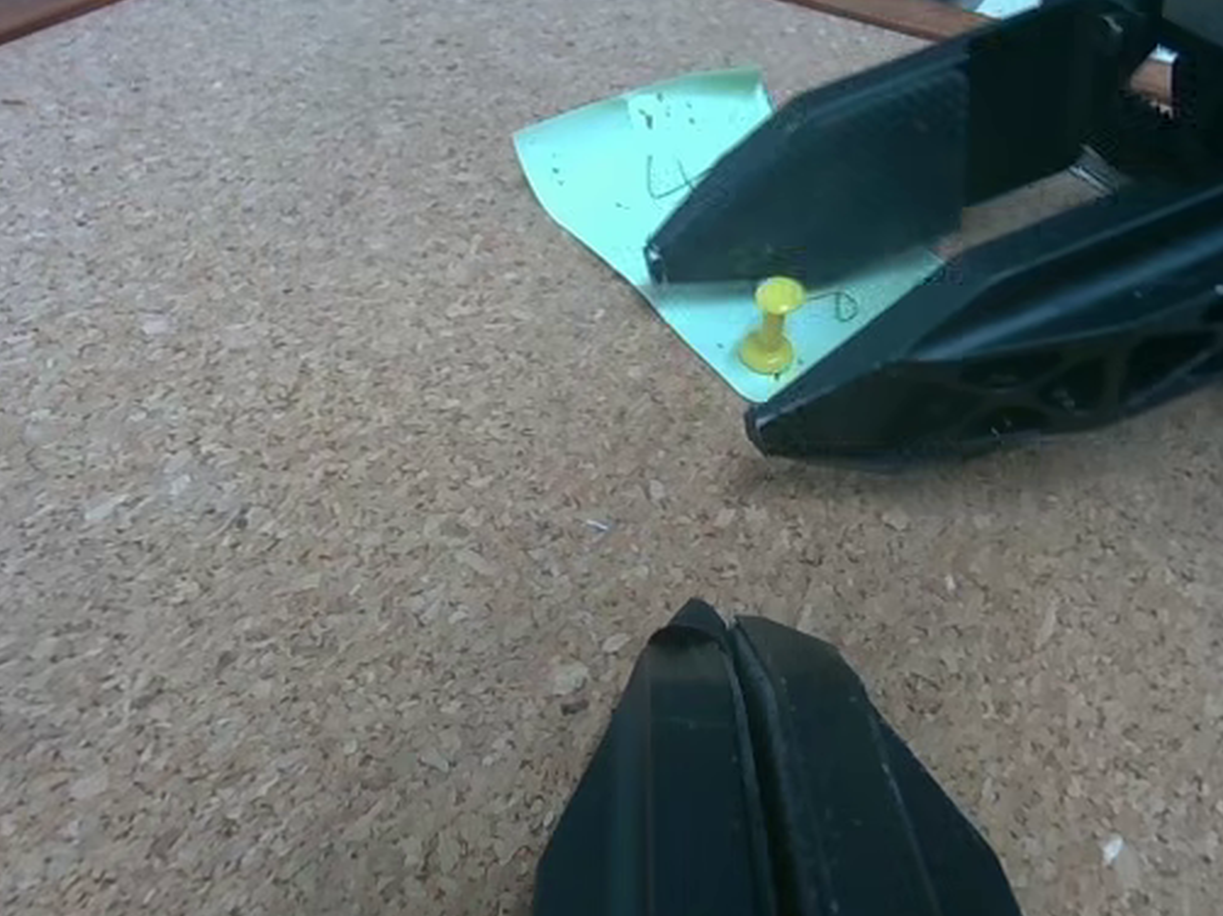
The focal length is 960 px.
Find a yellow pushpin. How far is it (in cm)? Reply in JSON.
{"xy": [766, 352], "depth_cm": 13.8}
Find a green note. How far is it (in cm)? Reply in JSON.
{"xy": [610, 166], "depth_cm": 17.1}
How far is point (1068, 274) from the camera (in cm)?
10.4
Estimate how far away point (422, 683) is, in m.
0.102
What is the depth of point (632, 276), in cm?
15.2
